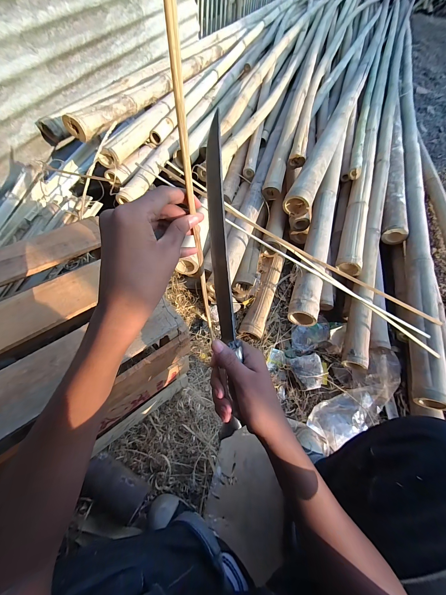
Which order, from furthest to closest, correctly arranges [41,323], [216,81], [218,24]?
[218,24], [216,81], [41,323]

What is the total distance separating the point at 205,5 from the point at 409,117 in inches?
67.67

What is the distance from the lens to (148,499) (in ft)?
1.807

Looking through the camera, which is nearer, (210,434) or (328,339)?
(210,434)

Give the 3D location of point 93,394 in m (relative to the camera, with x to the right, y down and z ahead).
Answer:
(-0.110, 0.082, 0.188)

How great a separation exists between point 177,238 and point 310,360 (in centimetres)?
64.6

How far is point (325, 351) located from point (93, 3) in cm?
156.1

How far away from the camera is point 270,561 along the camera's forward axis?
0.544 m

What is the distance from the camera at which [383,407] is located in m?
0.709

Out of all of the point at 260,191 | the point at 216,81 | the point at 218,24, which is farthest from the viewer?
the point at 218,24

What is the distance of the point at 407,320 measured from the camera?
724 mm

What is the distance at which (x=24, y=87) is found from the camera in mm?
710

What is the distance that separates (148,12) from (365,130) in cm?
122.6

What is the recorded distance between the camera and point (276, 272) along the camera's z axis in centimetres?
86.0

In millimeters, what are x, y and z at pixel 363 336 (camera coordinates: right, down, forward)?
(406, 110, 654)

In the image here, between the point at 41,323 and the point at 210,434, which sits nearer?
the point at 41,323

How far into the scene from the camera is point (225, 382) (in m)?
0.269

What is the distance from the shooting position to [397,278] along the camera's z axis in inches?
34.42

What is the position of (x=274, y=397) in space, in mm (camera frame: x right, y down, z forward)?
(60, 116, 262)

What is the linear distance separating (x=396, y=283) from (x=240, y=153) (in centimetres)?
81.8

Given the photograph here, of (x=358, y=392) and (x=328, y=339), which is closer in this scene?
(x=358, y=392)

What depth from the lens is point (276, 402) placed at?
262mm

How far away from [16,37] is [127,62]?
489 mm
